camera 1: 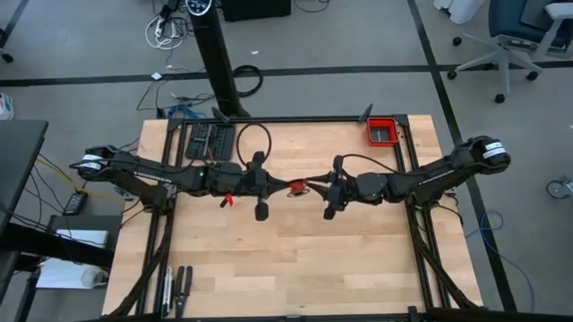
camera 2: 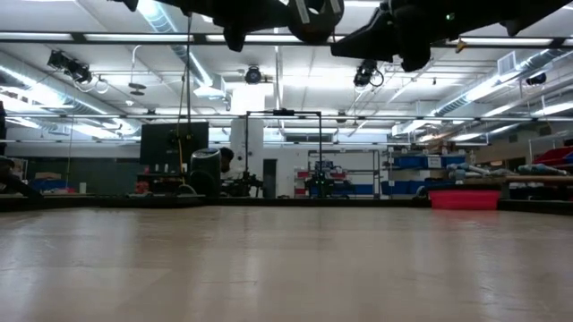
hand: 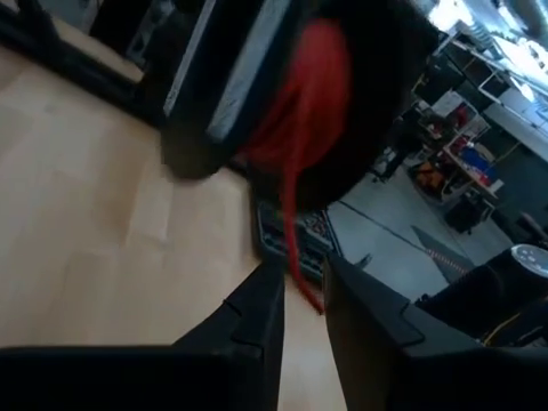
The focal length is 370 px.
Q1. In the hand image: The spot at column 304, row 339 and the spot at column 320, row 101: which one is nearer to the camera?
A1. the spot at column 320, row 101

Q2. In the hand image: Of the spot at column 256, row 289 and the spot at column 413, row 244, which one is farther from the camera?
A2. the spot at column 413, row 244

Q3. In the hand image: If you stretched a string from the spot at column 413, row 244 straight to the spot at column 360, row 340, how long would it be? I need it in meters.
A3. approx. 4.250 metres

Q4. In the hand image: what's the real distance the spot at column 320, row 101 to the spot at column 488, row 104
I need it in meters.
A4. approx. 6.172 metres

